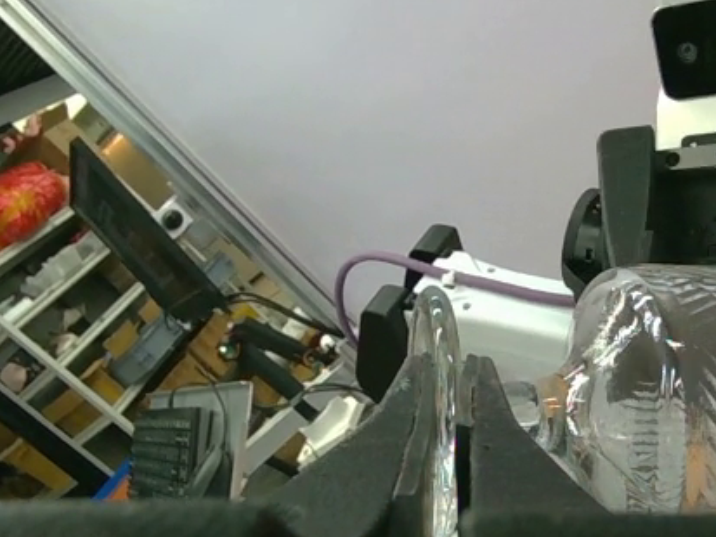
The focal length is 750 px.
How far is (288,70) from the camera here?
2.681ft

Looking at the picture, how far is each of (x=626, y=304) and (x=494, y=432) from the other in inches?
2.84

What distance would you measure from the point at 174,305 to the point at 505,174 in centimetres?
44.2

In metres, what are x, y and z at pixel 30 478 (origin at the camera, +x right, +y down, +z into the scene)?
(-1.920, 1.260, 4.815)

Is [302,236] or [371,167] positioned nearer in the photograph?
[371,167]

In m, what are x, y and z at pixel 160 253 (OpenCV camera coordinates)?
(-0.203, -0.015, 0.830)

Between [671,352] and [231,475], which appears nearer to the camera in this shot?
[671,352]

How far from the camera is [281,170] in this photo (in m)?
0.878

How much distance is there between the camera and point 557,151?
2.534ft

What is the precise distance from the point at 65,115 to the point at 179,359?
1.882 meters

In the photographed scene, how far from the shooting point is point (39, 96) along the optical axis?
5.308 metres

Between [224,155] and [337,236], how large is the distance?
6.16 inches

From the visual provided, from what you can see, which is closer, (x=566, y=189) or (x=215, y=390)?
(x=566, y=189)

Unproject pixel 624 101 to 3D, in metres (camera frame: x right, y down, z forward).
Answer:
(0.271, -0.171, 0.726)

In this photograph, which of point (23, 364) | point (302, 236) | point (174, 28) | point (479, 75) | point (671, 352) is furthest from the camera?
point (23, 364)

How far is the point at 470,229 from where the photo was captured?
845 mm

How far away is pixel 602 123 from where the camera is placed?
0.745m

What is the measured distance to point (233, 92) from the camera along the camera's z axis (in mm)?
848

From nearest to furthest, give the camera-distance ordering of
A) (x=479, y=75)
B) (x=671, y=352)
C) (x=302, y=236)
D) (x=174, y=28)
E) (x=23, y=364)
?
(x=671, y=352), (x=479, y=75), (x=174, y=28), (x=302, y=236), (x=23, y=364)

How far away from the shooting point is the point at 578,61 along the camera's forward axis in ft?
2.369

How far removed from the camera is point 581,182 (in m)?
0.781

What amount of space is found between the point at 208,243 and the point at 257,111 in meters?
0.169

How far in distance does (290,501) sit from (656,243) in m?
0.205
